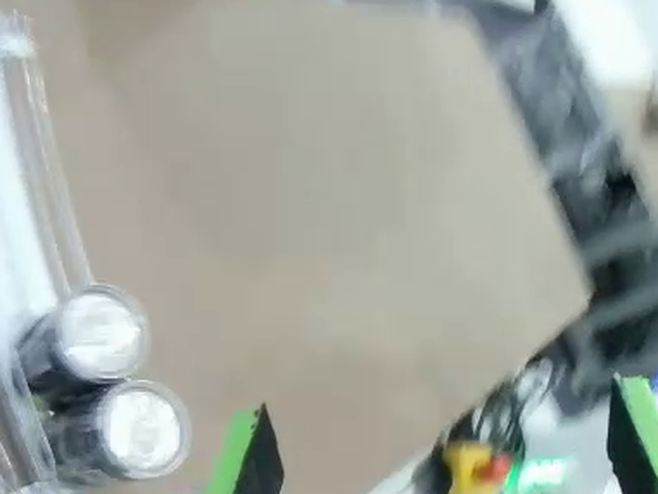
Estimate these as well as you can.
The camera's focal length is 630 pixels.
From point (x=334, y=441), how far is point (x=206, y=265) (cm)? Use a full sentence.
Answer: The direct distance between point (x=334, y=441) and point (x=206, y=265) works out to 21.2 centimeters.
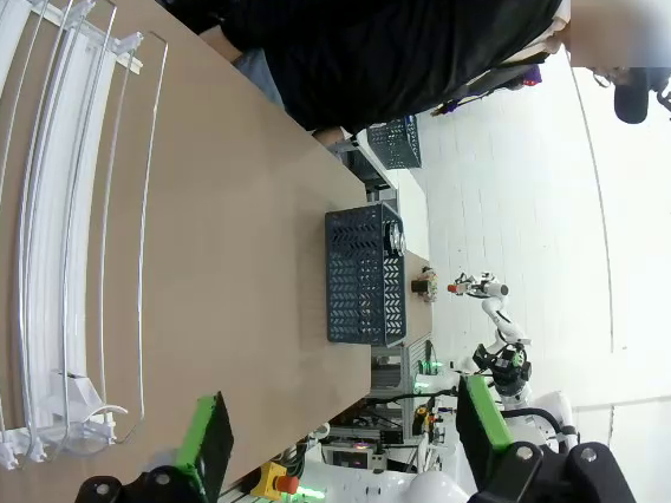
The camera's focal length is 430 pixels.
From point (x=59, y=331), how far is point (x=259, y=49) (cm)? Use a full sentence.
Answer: The direct distance between point (x=59, y=331) and point (x=259, y=49) works out to 66.4 centimeters.
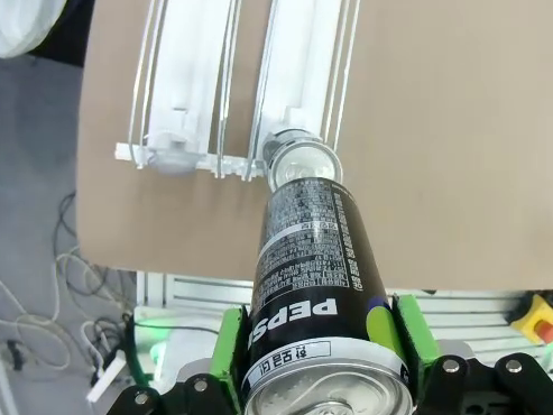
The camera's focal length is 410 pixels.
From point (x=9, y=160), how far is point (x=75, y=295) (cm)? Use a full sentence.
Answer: The direct distance between point (x=9, y=160) and point (x=75, y=295) works out to 56.2 centimeters.
